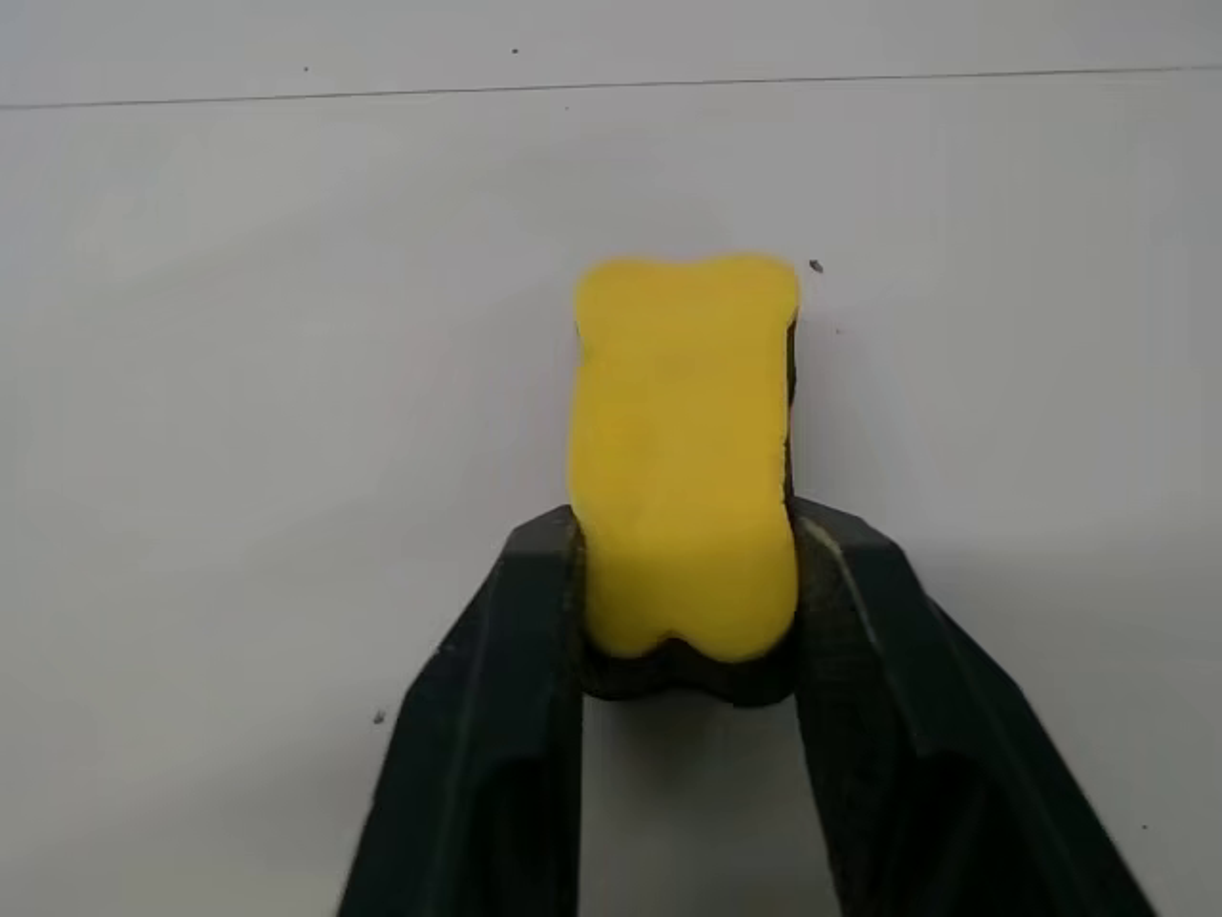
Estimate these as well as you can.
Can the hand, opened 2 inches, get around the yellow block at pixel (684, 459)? yes
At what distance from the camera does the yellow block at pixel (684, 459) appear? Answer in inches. 3.6
